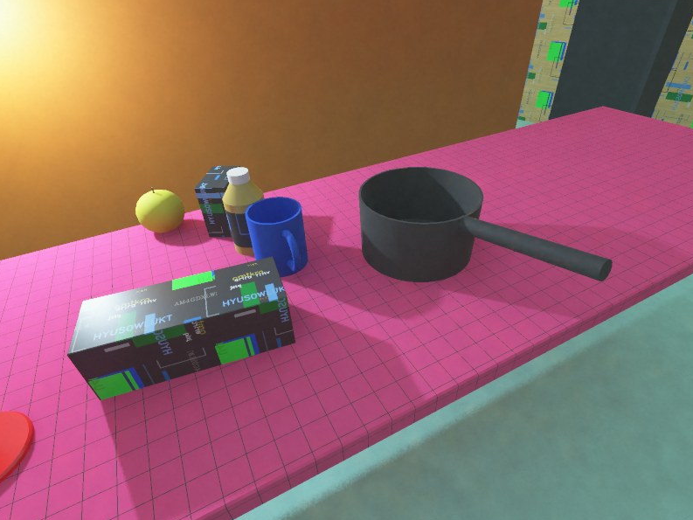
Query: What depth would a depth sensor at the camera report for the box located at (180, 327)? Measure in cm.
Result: 38.6cm.
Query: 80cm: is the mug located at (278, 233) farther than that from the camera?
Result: No.
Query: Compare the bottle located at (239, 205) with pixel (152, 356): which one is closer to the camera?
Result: Pixel (152, 356).
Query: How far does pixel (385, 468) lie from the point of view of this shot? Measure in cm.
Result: 93.9cm.
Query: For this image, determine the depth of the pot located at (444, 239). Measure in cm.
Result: 49.0cm.
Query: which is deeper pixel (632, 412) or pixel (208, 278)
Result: Pixel (632, 412).
